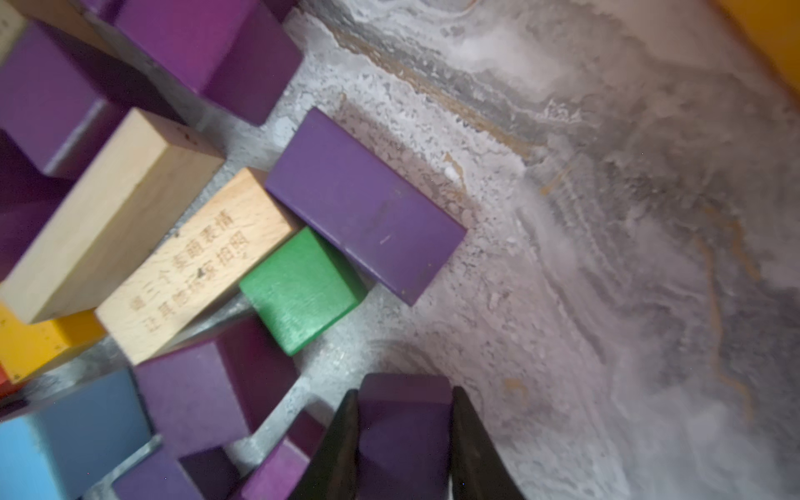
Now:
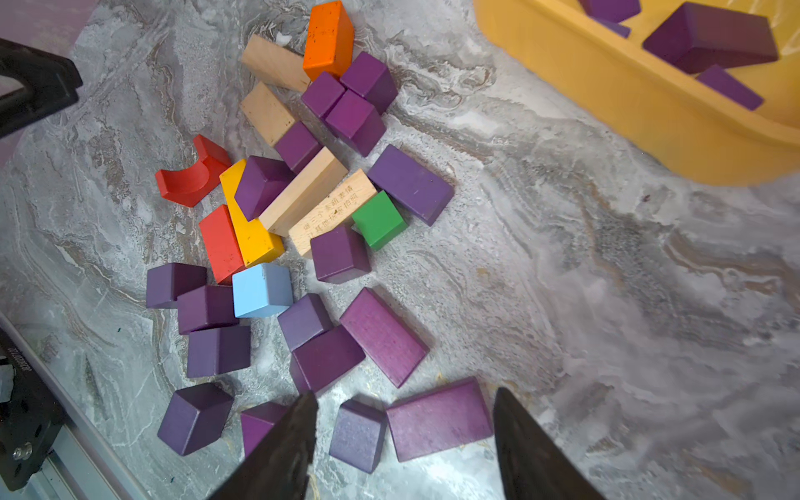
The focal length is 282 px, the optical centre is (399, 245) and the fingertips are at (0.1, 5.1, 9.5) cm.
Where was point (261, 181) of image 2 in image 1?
out of view
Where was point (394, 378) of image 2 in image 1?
out of view
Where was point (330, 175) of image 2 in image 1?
[169, 183]
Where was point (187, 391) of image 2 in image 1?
out of view
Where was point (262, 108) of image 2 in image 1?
out of view
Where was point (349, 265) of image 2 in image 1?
[237, 425]
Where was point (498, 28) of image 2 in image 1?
out of view
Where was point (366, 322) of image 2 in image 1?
out of view
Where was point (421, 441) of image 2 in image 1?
out of view
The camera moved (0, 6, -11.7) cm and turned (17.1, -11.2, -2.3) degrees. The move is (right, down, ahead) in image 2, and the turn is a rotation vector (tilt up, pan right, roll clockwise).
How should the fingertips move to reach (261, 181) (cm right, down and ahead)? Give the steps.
In image 1: out of view, so can't triangulate
Depth by eye ≈ 21.4 cm
Right of the camera ≈ -10.6 cm
Down from the camera ≈ -4.5 cm
Offset = (right, down, depth) - fingertips = (-10.6, -4.5, 21.4) - (0.1, 5.1, 9.5) = (-10.7, -9.6, 11.9) cm
Would the fingertips close on that exact spot? no
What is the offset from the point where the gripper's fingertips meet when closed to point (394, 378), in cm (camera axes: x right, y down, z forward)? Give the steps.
In image 1: out of view, so can't triangulate
Depth by eye ≈ 18.0 cm
Right of the camera ≈ -0.3 cm
Down from the camera ≈ 7.9 cm
Offset = (right, down, depth) - fingertips = (-0.3, 7.9, 18.0) - (0.1, 5.1, 9.5) = (-0.4, 2.8, 8.5) cm
Would the fingertips close on that exact spot? no
